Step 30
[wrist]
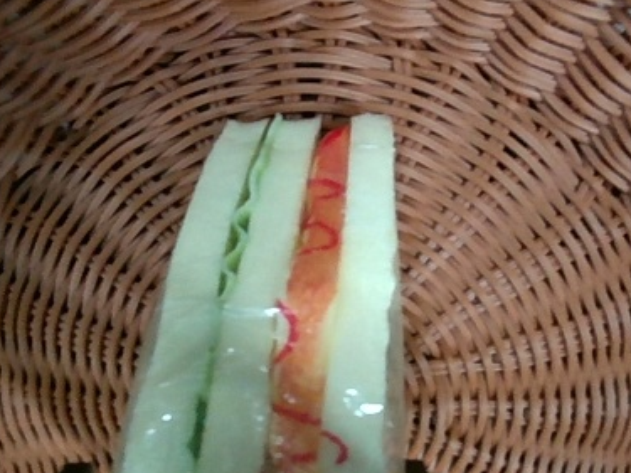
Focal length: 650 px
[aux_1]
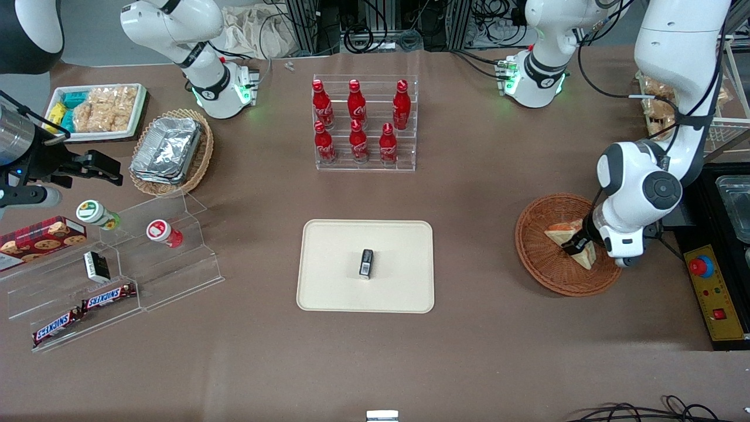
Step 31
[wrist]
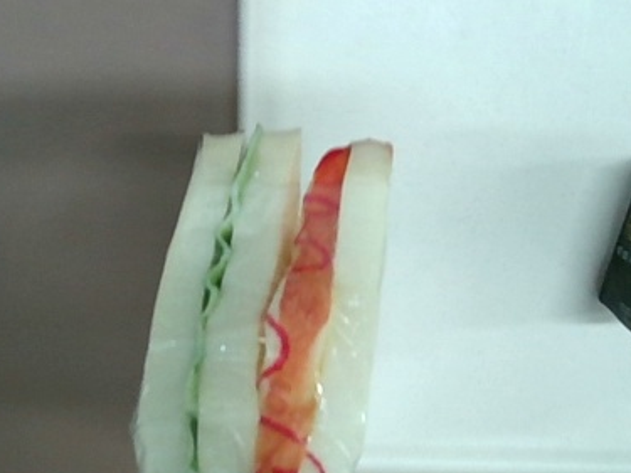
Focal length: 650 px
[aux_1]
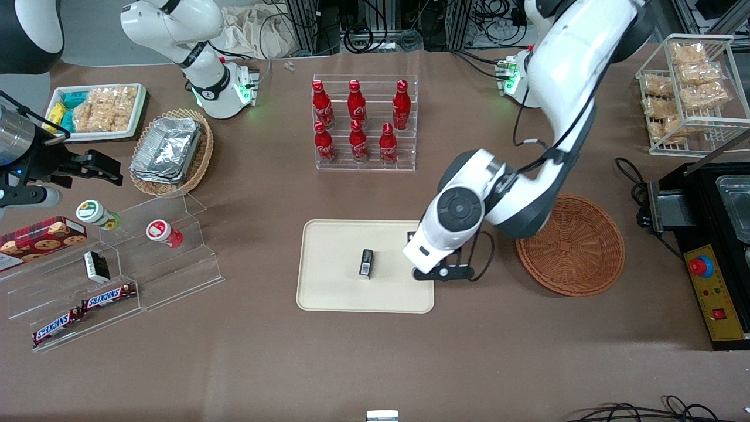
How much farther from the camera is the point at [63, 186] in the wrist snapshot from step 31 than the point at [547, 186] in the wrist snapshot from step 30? 112 mm.
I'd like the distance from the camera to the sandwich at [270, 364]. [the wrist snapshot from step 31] Roughly 130 mm.
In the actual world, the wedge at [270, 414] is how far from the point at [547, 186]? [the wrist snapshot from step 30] Roughly 111 mm.
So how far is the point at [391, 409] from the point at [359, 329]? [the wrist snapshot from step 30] Roughly 17 mm.
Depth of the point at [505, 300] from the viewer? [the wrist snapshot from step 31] Roughly 314 mm.
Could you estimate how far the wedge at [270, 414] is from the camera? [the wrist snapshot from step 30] Roughly 124 mm.
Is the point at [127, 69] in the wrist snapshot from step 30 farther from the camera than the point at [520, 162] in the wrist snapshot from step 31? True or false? False.
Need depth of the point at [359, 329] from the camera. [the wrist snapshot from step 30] Roughly 134 mm.
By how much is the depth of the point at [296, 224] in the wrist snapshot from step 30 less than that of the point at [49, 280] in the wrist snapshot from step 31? 164 mm.
